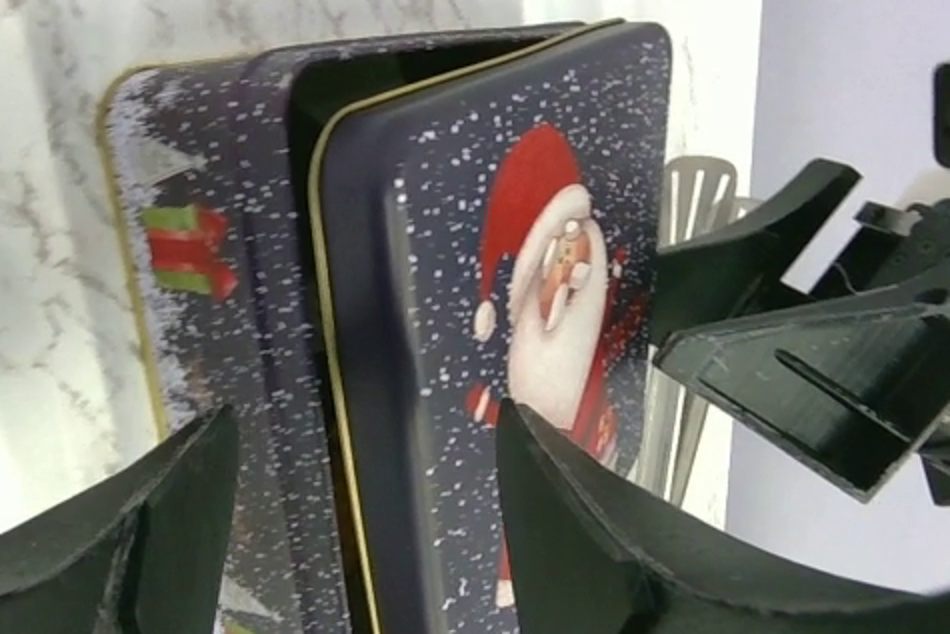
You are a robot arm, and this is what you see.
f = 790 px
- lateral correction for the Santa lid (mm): 41 to the right
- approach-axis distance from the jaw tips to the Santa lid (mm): 59
